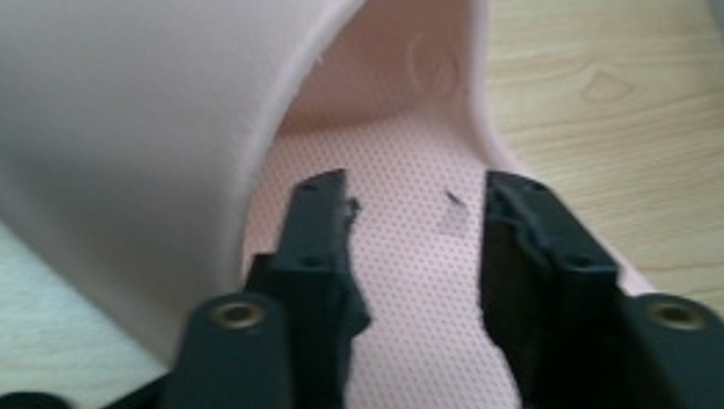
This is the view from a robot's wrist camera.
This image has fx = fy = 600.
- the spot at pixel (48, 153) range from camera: 4.8 inches
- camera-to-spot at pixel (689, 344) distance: 2.7 inches
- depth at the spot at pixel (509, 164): 7.1 inches
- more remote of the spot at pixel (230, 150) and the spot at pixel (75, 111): the spot at pixel (75, 111)
